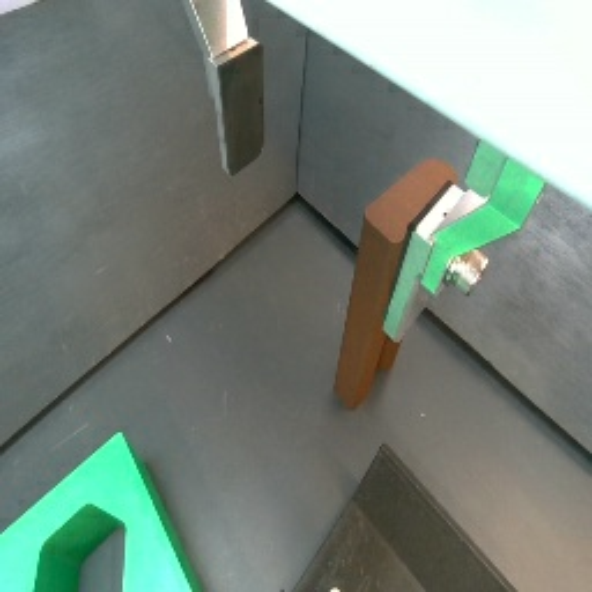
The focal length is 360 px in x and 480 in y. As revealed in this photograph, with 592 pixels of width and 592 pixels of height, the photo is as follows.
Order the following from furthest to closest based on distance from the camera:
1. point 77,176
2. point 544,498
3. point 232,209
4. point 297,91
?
point 297,91, point 232,209, point 77,176, point 544,498

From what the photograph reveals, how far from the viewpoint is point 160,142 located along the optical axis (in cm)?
33.2

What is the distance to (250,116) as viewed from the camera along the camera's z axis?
126 millimetres

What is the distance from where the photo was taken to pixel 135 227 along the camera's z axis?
12.73 inches

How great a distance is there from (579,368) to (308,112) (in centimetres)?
31.2

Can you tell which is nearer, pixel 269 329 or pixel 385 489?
pixel 385 489

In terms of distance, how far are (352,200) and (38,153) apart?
281 mm

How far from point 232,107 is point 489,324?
276 millimetres

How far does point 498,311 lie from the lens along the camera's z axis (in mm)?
306

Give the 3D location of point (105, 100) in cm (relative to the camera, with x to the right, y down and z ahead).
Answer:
(-15.7, -12.7, 30.7)

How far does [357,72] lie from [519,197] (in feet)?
1.11

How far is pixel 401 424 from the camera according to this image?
0.970 feet

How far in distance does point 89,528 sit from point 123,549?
0.03 m

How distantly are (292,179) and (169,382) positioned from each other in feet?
0.69

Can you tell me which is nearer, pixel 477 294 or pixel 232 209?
pixel 477 294

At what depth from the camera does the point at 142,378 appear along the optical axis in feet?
1.03

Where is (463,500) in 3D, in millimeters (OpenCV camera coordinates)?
(131, 114, 268)

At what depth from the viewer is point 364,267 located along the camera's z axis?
0.682 feet

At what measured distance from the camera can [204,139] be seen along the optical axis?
13.94 inches

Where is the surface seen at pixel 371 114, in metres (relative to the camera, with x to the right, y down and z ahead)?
(0.084, -0.142, 0.371)

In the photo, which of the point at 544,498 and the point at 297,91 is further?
the point at 297,91

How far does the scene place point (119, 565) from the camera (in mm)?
246

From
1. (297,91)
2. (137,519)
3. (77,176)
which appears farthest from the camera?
(297,91)
